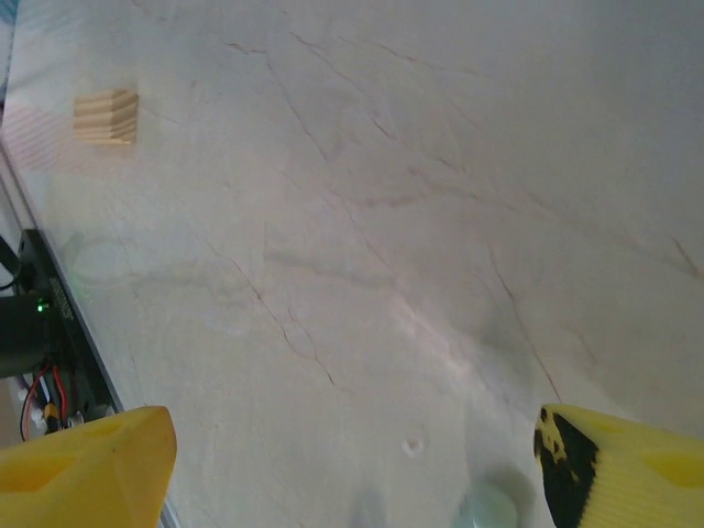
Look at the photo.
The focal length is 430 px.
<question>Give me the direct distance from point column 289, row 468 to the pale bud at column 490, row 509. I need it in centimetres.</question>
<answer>~8.8 centimetres</answer>
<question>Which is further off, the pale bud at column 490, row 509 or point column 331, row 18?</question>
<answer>That's point column 331, row 18.</answer>
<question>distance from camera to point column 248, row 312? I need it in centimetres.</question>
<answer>It's 19.4 centimetres away.</answer>
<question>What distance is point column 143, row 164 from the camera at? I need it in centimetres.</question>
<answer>Point column 143, row 164 sits about 25.2 centimetres away.</answer>
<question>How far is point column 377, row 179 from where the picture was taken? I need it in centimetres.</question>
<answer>The camera is 14.6 centimetres from point column 377, row 179.</answer>
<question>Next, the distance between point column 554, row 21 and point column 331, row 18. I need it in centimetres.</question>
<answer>That's roughly 8.0 centimetres.</answer>
